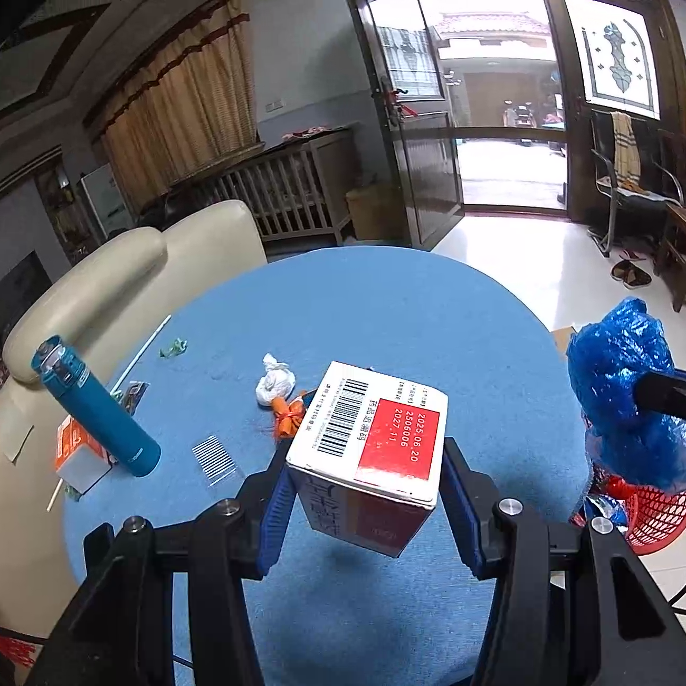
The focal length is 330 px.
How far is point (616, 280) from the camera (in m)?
1.385
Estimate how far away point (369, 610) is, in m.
0.218
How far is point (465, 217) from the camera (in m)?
2.298
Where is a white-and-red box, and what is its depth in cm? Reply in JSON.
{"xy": [363, 458], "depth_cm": 9.3}
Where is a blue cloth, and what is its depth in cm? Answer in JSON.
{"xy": [337, 613], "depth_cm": 22.0}
